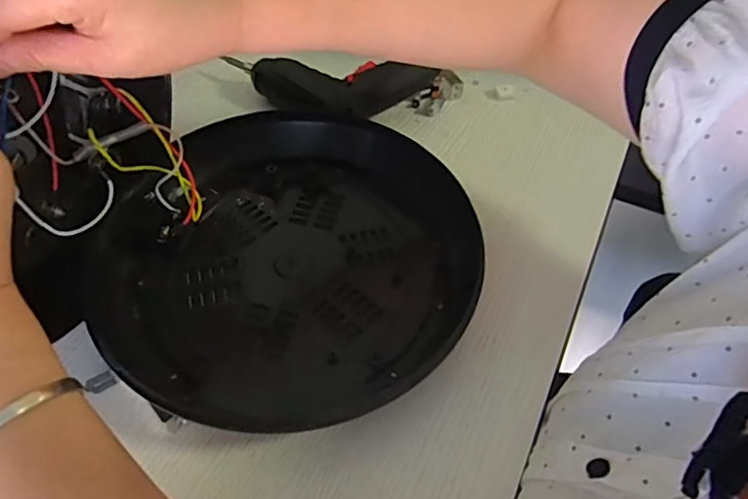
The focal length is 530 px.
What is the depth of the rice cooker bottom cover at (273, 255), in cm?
36.9
